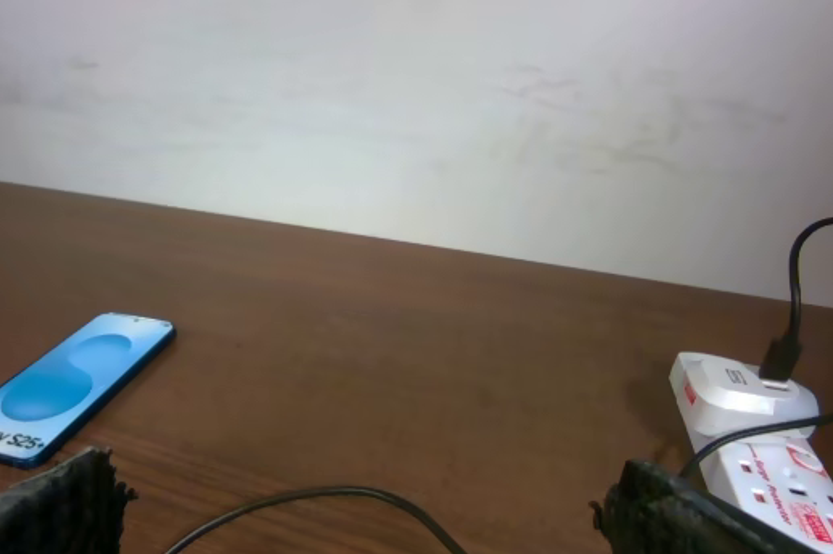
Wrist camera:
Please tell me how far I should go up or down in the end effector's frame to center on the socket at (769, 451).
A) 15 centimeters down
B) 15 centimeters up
A
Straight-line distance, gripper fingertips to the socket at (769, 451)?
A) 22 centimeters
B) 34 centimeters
B
